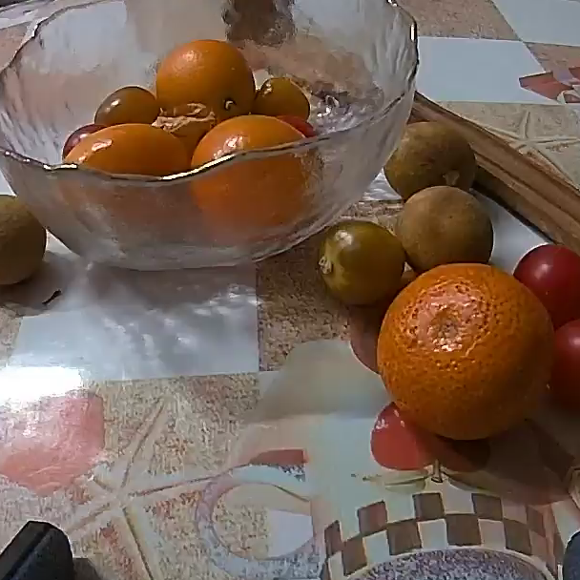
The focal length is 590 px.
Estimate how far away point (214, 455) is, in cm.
12.7
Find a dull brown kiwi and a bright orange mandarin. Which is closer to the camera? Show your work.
Dull brown kiwi: at (444, 225), depth ≈ 13.9 cm
Bright orange mandarin: at (465, 341), depth ≈ 11.0 cm
Depths: 11.0 < 13.9
Closer to the camera: bright orange mandarin
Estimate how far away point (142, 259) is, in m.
0.145
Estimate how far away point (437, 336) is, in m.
0.113
